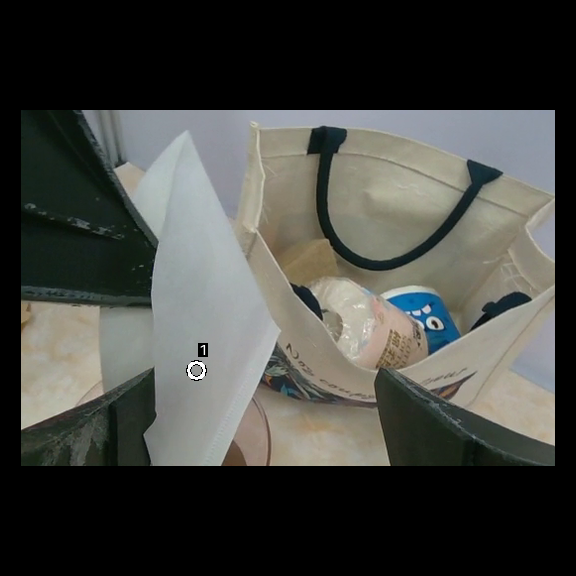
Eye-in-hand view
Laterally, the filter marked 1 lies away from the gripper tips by 2.8 cm to the left.
